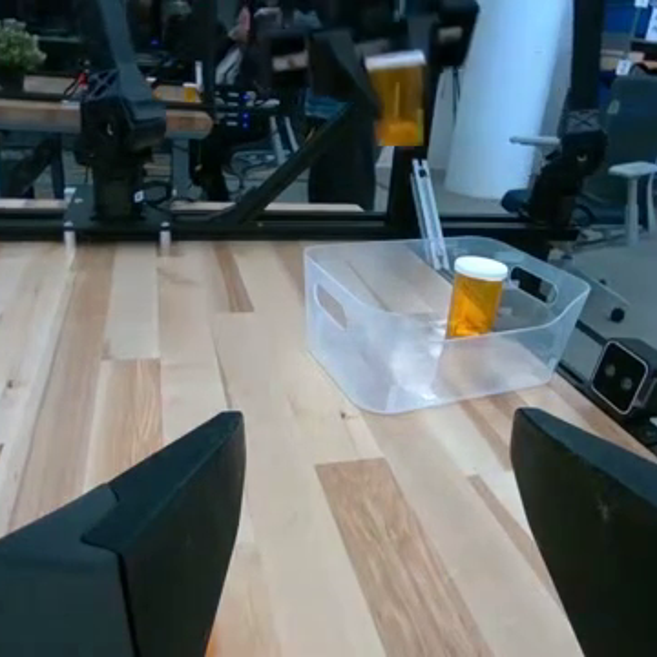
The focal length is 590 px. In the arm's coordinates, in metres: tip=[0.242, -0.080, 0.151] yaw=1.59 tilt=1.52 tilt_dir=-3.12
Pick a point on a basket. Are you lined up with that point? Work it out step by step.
Basket: at (364, 347)
Spot straight below the gripper: below the picture
Gap right in the picture ≈ 0.020 m
Gap up in the picture ≈ 0.273 m
Picture right, in the arm's axes = (cos(yaw), sin(yaw)) = (cos(1.59), sin(1.59)) = (-0.019, 1.000)
Picture up, in the arm's axes = (-sin(yaw), cos(yaw)) = (-1.000, -0.019)
Move = gap right * picture right + gap up * picture up = 0.020 * (-0.019, 1.000) + 0.273 * (-1.000, -0.019) = (-0.273, 0.015) m
Goal = tip + move = (0.242, -0.080) + (-0.273, 0.015) = (-0.031, -0.065) m
Length of the move = sqrt((-0.273)^2 + 0.015^2) = 0.273 m
Lined up (within 0.02 m)? 0.273 >= 0.02, so no
